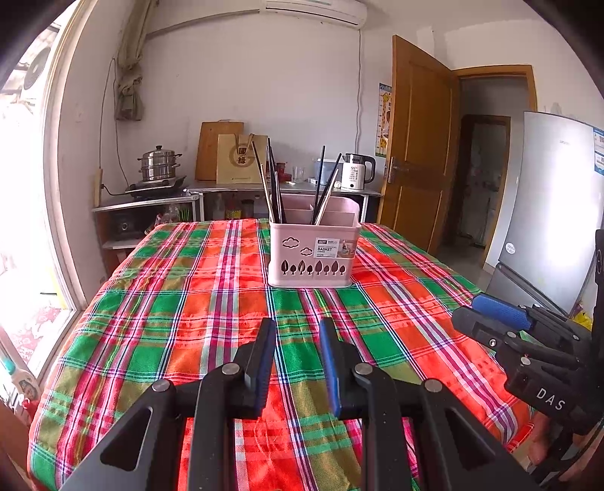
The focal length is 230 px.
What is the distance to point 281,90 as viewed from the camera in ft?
4.417

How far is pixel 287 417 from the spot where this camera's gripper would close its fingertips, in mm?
120

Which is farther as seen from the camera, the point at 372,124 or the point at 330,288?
the point at 372,124

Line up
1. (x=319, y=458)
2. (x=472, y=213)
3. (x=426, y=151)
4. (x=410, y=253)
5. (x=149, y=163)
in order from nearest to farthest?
(x=319, y=458)
(x=410, y=253)
(x=149, y=163)
(x=426, y=151)
(x=472, y=213)

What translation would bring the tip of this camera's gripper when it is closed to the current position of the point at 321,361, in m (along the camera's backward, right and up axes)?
(-0.119, 0.026, -0.077)

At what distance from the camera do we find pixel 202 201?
3.866ft

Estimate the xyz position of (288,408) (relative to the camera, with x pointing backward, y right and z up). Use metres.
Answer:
(-0.192, -0.011, -0.138)

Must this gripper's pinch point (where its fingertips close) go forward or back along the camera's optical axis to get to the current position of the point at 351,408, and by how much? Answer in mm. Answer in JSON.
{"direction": "back", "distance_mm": 69}

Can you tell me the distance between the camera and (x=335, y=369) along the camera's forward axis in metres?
0.078

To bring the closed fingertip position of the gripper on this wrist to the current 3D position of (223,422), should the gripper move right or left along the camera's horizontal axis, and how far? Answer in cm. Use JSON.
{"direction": "left", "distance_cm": 2.2}

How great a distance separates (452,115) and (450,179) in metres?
0.568

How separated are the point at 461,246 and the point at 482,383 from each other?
3.574 m

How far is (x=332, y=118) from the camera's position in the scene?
1.515 metres

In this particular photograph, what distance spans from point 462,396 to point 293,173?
5.300 feet

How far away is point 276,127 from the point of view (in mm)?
1475

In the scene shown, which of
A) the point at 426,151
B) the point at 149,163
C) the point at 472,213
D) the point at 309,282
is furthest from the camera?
the point at 472,213

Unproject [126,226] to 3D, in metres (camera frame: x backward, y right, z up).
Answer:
(-1.177, -1.110, 0.245)

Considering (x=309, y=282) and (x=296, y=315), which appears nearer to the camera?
(x=296, y=315)

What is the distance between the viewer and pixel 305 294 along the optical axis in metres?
0.370

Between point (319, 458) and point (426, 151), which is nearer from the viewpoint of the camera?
point (319, 458)

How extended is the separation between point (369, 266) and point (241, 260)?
10.30 inches

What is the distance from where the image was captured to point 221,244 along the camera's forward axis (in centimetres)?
52.3

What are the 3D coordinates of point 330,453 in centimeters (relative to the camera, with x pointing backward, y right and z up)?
(-14.9, 2.7, -16.2)

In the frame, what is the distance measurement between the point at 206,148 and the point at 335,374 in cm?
169.4

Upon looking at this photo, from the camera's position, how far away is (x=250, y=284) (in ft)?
1.242

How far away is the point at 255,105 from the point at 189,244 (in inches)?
54.87

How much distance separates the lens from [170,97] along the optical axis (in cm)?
115.7
